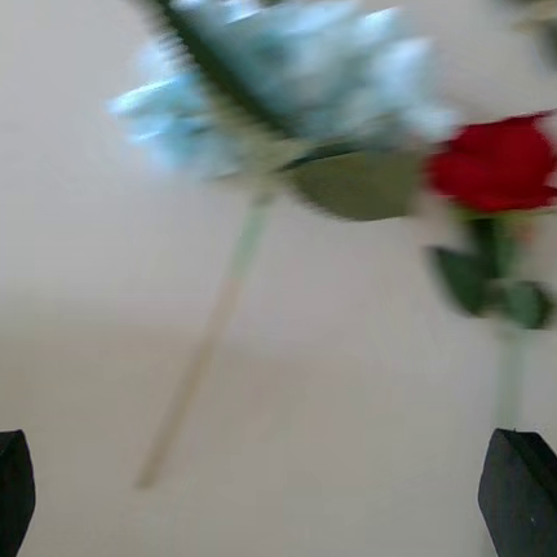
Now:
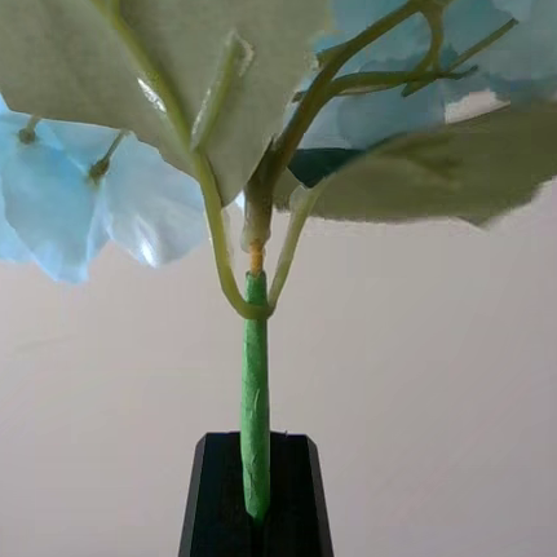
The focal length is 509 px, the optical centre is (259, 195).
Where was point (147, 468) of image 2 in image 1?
[62, 234]
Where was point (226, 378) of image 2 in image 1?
[138, 177]
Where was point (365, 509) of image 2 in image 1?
[225, 279]
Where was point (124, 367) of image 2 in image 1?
[52, 156]
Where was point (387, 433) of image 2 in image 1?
[249, 232]
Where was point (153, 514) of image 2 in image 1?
[62, 268]
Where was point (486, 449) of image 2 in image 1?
[312, 250]
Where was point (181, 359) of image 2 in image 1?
[103, 158]
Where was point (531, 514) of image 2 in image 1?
[331, 292]
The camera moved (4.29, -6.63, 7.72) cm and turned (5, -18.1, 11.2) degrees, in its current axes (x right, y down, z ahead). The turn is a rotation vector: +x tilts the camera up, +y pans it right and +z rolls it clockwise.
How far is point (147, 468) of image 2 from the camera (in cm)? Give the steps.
Same point in image 1: (62, 234)
Lens distortion: small
Corrected for the turn = (62, 234) rotated by (-5, 18.1, -11.2) degrees = (244, 296)
Parallax in y = 296 - 468 = -172 px
Pixels from centre = 296 - 195 = 101 px
Depth = (focal length * move down - pixels from centre * move ahead) / parallax = (509 * (-6.63) - 101 * 7.72) / (-172) = (-3374.67 - 779.72) / (-172) = -4154.39 / (-172) = 24.2 cm
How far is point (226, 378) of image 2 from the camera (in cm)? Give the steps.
Same point in image 1: (138, 177)
Lens distortion: small
Corrected for the turn = (138, 177) rotated by (-5, 18.1, -11.2) degrees = (303, 229)
Parallax in y = 229 - 378 = -149 px
Pixels from centre = 229 - 195 = 34 px
Depth = (focal length * move down - pixels from centre * move ahead) / parallax = (509 * (-6.63) - 34 * 7.72) / (-149) = (-3374.67 - 262.48) / (-149) = -3637.15 / (-149) = 24.4 cm
